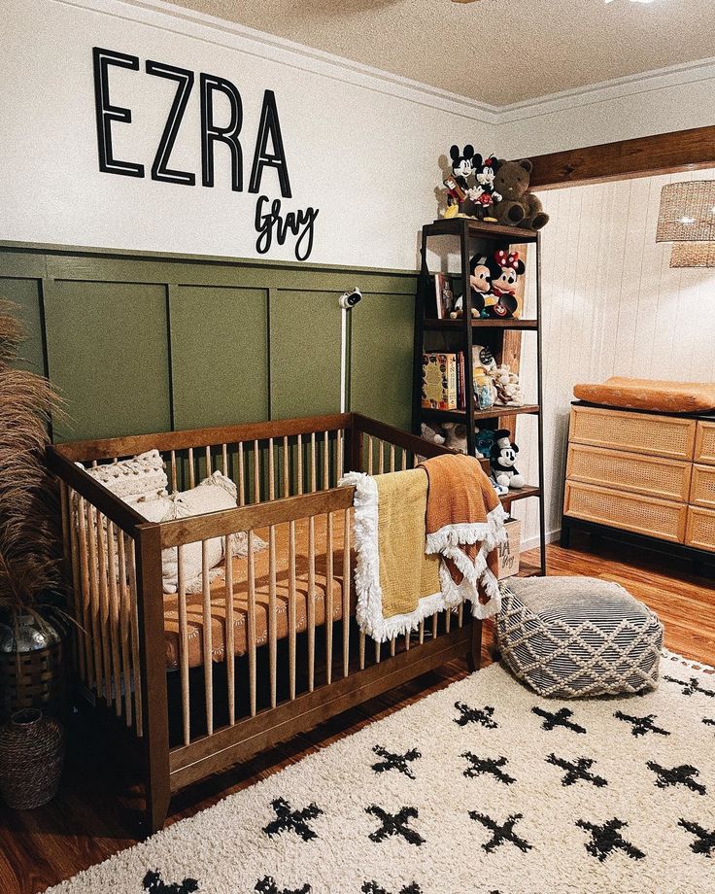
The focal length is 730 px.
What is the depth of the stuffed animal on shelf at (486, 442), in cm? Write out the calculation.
Edge pixels: (486, 428), (483, 458)
Actual size ≈ 14.5 cm
Size in pixels = √((486 - 483)² + (458 - 428)²) = 30 px
Depth = focal length × actual size / size in pixels = 730 × 14.5 / 30 = 352.8 cm
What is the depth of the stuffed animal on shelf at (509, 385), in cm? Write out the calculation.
Edge pixels: (504, 363), (509, 406)
Actual size ≈ 20.9 cm
Size in pixels = √((509 - 504)² + (406 - 363)²) = 43 px
Depth = focal length × actual size / size in pixels = 730 × 20.9 / 43 = 354.8 cm
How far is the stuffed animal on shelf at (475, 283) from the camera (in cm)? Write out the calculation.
Edge pixels: (483, 256), (459, 318)
Actual size ≈ 31.2 cm
Size in pixels = √((483 - 459)² + (318 - 256)²) = 66 px
Depth = focal length × actual size / size in pixels = 730 × 31.2 / 66 = 345.1 cm
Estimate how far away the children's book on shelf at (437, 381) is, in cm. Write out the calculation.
Edge pixels: (439, 352), (438, 410)
Actual size ≈ 26.7 cm
Size in pixels = √((439 - 438)² + (410 - 352)²) = 58 px
Depth = focal length × actual size / size in pixels = 730 × 26.7 / 58 = 336.1 cm
